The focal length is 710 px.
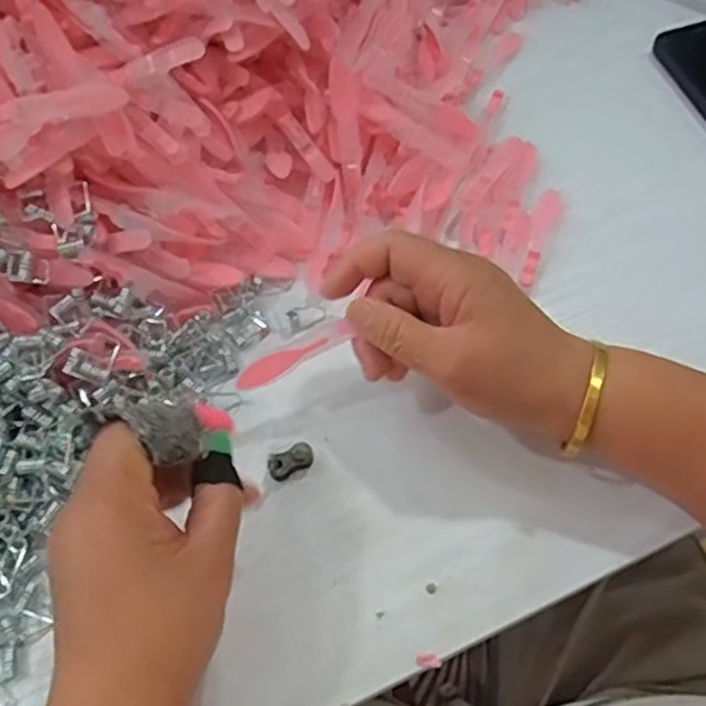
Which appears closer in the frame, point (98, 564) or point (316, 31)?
point (98, 564)

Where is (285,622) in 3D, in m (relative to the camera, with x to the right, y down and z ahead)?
(-0.031, 0.124, 0.328)

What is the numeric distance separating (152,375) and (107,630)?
16.2cm

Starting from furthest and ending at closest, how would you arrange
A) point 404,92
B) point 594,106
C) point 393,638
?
1. point 594,106
2. point 404,92
3. point 393,638

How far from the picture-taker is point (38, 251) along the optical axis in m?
0.36

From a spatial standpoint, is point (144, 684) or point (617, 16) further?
point (617, 16)

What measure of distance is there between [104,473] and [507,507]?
19.3 cm

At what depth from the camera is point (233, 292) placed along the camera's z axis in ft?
1.33

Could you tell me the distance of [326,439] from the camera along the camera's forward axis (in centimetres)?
37.0

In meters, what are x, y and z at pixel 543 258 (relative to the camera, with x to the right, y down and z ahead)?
(0.111, -0.055, 0.414)

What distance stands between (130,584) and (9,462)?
0.13 meters

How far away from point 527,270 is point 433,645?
8.29 inches

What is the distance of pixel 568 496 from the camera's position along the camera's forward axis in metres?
0.35

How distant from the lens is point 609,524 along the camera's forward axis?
341mm

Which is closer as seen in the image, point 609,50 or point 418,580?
point 418,580

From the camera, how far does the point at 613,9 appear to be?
52.6 cm

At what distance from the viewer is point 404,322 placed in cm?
31.7

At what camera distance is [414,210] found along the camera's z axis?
42.6 cm

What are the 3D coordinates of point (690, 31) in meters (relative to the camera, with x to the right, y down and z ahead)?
(0.234, -0.224, 0.494)

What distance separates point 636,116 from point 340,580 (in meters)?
0.36

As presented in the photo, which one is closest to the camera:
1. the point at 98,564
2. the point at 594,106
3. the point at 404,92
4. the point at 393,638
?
the point at 98,564

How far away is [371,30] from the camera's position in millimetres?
448
